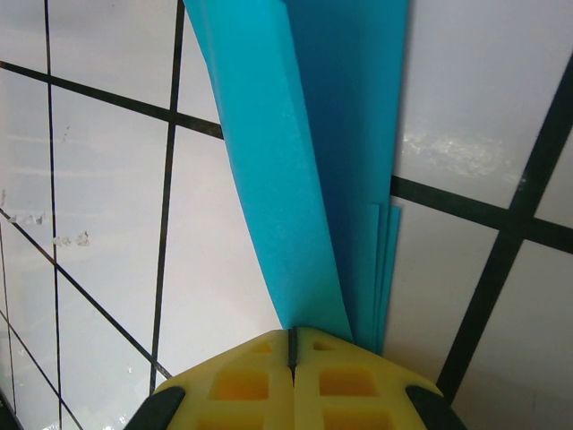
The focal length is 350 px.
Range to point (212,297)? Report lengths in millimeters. 117 millimeters
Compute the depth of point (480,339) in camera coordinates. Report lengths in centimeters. 6.8 centimeters
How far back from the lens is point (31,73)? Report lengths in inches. 7.1 inches
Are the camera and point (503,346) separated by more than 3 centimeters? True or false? true
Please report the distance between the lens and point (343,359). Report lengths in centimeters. 7.3 centimeters
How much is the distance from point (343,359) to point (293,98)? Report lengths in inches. 2.2 inches
